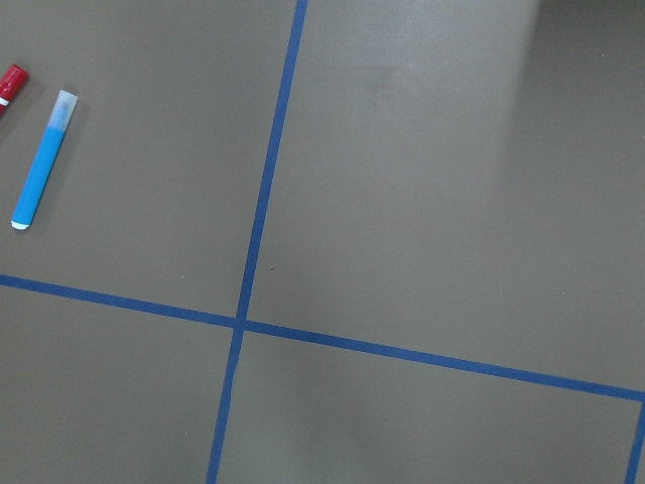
[request] Along the viewing direction, how far away is the spot at pixel (640,246)?
[reply] 440 millimeters
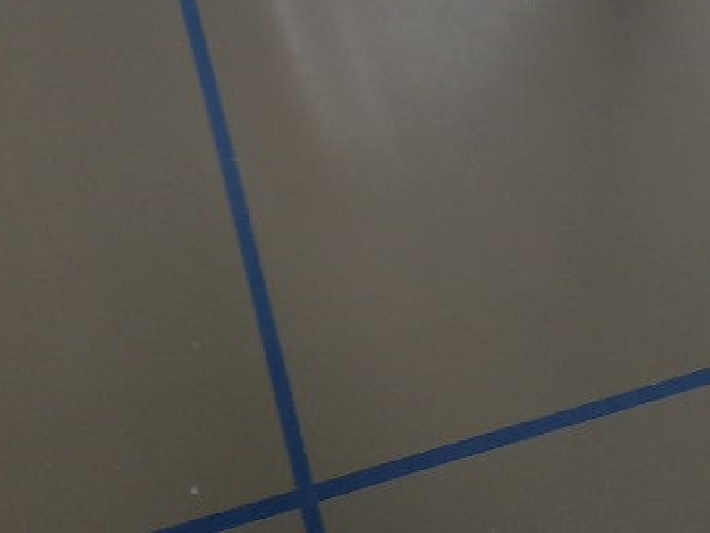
[request] Along the viewing direction, how far away is the spot at pixel (236,451)?
[reply] 474 millimeters
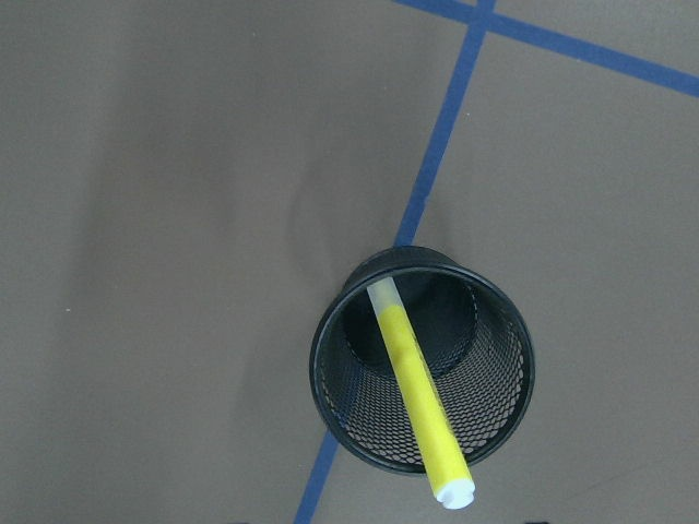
[request] Along the viewing direction, how far away is the spot at pixel (588,187)?
[reply] 283 millimeters
